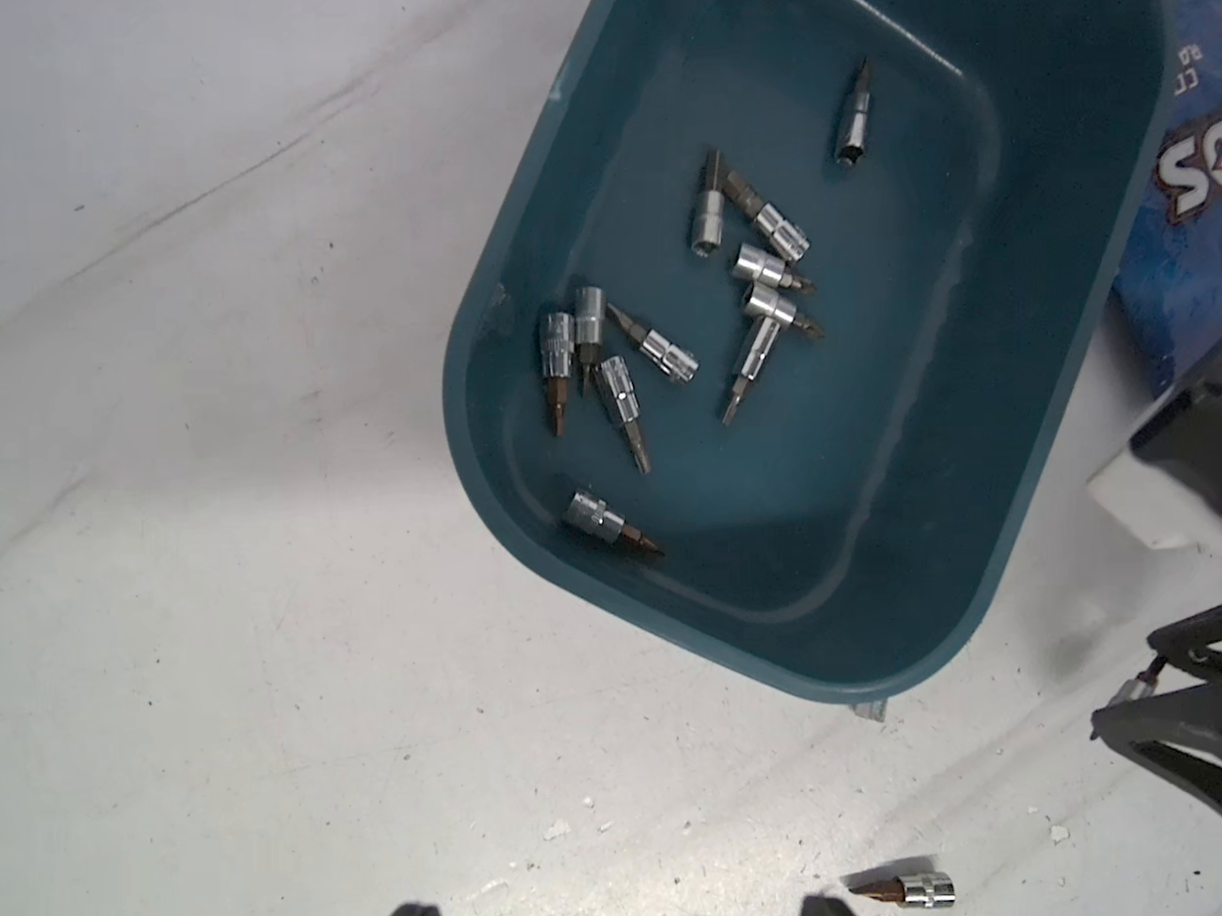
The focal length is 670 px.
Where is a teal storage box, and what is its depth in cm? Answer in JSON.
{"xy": [831, 518], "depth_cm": 24.9}
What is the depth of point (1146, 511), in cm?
17.7
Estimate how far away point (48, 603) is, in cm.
20.4
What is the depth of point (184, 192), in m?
0.210
